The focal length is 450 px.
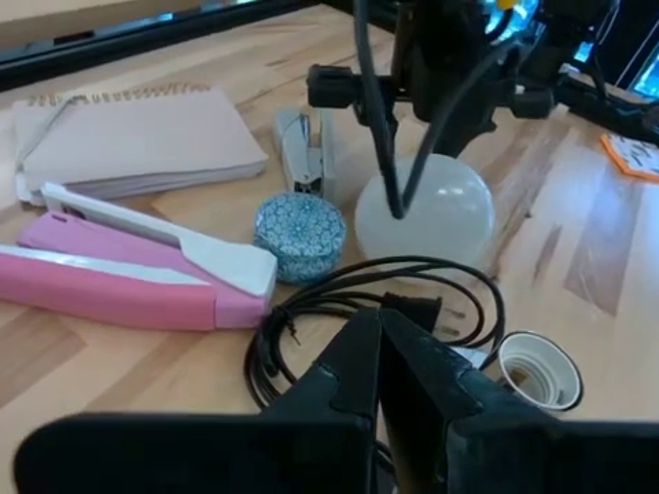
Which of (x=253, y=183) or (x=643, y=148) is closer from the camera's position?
(x=253, y=183)

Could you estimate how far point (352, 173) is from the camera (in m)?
0.406

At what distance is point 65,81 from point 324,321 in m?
0.358

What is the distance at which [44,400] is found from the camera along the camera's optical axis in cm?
21.9

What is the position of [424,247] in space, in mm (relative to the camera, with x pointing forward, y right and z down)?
(308, 66, 1)

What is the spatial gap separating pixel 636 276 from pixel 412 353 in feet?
1.318

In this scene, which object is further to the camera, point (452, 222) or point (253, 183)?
point (253, 183)

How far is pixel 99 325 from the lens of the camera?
0.253 metres

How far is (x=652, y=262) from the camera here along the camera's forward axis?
1.338ft

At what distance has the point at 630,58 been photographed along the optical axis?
0.946 m

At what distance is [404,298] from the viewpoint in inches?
11.69

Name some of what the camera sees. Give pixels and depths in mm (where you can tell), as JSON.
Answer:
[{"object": "blue round tin", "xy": [301, 235], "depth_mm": 281}, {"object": "lightbulb", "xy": [426, 207], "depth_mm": 303}, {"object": "black cord", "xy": [346, 297]}]

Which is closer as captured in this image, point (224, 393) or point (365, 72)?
point (224, 393)

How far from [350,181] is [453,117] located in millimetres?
113

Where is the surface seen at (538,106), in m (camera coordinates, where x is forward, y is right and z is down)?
(0.328, 0.154, -0.104)

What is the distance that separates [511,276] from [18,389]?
13.13 inches

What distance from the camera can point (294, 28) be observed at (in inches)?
24.56

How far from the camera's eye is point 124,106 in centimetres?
38.9
